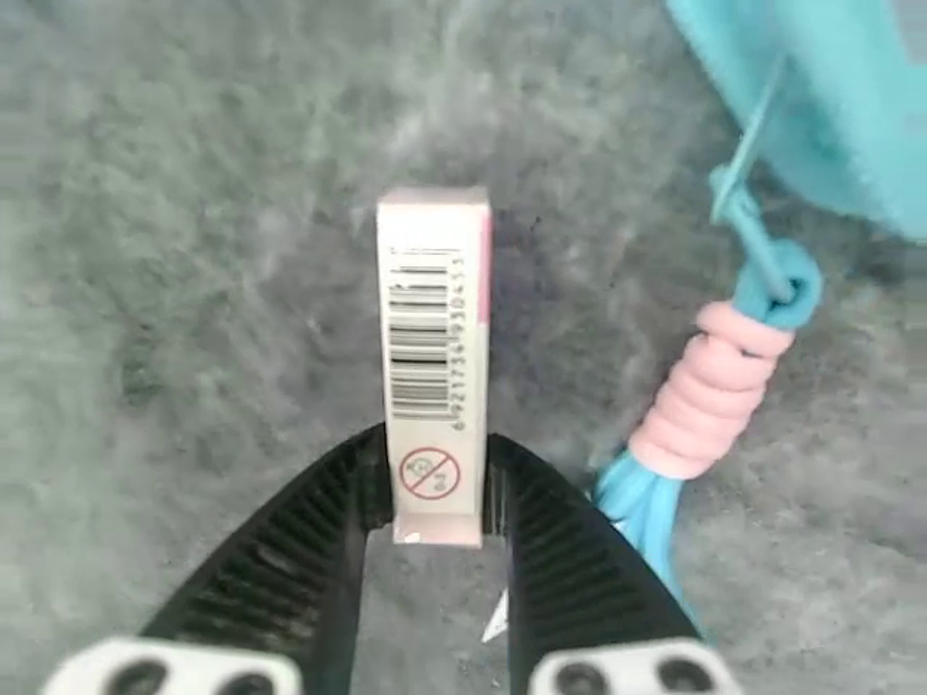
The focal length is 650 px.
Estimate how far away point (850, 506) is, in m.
0.15
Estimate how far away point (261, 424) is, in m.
0.15
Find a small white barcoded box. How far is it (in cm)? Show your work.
Location: (432, 304)
Edge pixels: (383, 367), (488, 367)
Size in the image = 488 - 383 = 105 px
Actual size: about 1.8 cm
Distance from the camera = focal length * actual size / size in the image = 650 * 1.8 / 105 = 11.1 cm
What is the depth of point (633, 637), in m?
0.08
